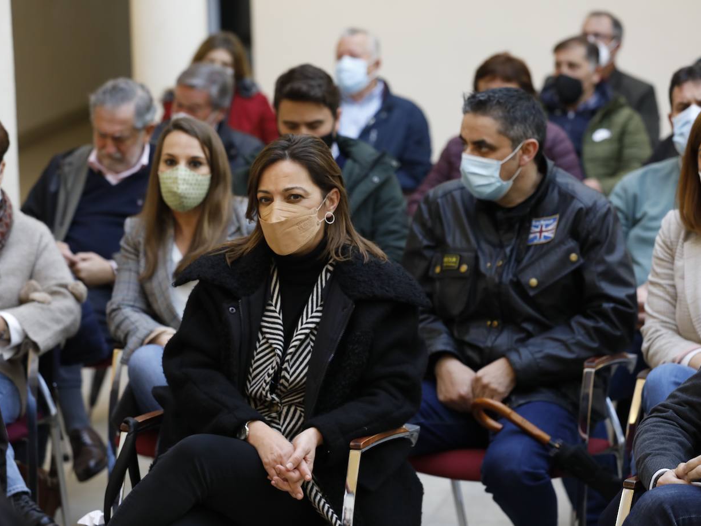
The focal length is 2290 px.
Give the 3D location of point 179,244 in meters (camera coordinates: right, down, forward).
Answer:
(-0.66, -0.07, 8.86)

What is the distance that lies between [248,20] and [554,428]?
43.7 feet

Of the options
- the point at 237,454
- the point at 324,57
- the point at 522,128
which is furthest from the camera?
the point at 324,57

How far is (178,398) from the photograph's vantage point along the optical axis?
6780 millimetres

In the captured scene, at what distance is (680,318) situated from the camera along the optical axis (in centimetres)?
768

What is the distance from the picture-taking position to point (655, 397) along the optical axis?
7162mm

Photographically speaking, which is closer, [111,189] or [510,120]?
[510,120]

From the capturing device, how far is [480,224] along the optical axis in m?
8.34

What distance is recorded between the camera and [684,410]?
6.23 m

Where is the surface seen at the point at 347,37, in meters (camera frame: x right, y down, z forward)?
(-0.02, -1.30, 13.17)

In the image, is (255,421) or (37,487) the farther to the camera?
(37,487)

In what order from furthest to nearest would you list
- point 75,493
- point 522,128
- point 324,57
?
point 324,57, point 75,493, point 522,128

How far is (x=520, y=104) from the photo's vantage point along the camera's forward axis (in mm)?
8243

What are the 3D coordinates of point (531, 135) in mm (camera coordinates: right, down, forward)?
(649, -457, 8181)

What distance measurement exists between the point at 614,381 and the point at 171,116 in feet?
15.2

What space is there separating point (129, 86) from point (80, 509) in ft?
7.03

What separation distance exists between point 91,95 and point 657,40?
6.40 m

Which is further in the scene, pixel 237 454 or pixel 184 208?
pixel 184 208

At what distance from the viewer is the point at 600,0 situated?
54.5 ft

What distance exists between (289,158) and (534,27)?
10.3 meters

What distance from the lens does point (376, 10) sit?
17.8 m

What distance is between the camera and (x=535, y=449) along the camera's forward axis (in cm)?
743

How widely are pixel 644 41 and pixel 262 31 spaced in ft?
11.2
